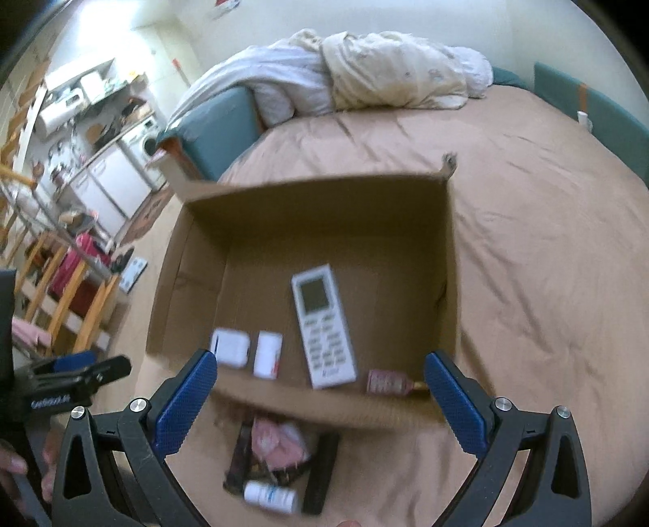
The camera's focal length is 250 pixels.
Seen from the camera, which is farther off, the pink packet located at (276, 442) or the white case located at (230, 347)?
the white case
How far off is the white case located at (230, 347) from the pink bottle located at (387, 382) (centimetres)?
17.7 centimetres
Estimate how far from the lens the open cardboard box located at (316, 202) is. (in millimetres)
231 millimetres
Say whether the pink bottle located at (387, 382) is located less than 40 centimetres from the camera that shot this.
yes
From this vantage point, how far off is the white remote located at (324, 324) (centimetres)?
24.3 centimetres
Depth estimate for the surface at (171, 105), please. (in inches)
82.2 inches
